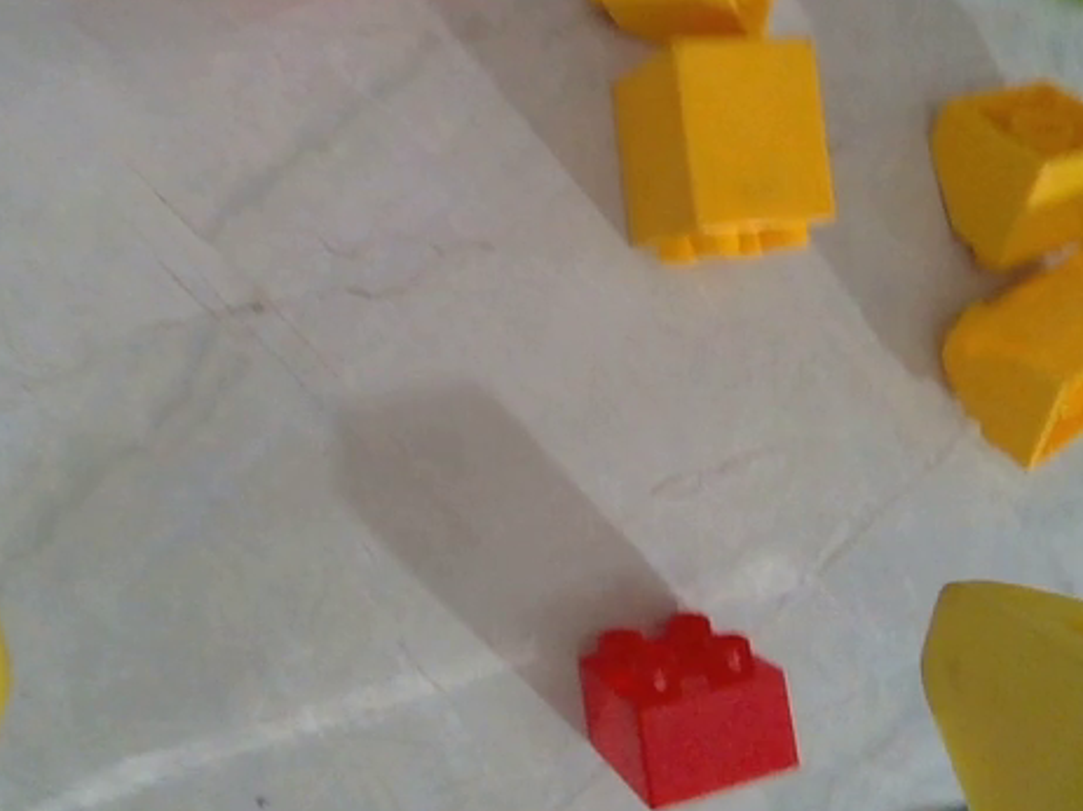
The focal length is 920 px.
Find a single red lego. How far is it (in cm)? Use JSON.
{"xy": [688, 706], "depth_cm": 17.3}
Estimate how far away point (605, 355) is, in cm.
20.6
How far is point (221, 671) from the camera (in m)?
0.182
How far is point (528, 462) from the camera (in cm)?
20.0
